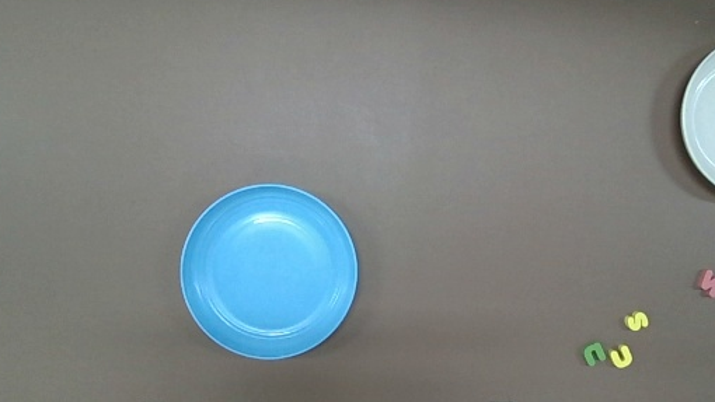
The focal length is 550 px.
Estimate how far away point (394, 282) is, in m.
0.640
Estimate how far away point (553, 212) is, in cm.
64.9
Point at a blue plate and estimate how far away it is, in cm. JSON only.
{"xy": [271, 271], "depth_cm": 62.8}
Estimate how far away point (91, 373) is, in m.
0.623
